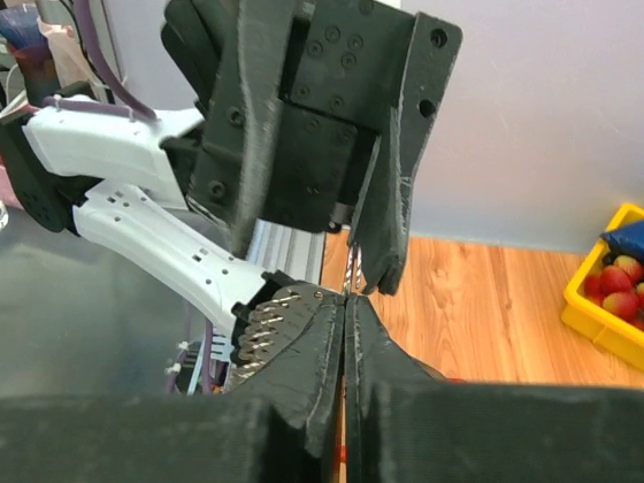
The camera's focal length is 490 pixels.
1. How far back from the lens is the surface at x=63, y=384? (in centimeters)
Its depth is about 55 cm.
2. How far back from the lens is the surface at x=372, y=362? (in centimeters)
Its depth is about 9 cm.
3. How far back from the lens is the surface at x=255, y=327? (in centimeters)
Its depth is about 44 cm.
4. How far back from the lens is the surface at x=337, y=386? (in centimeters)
Its depth is about 9 cm.
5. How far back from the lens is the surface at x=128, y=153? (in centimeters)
Its depth is about 38 cm.
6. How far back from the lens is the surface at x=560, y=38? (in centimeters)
Its depth is about 57 cm.
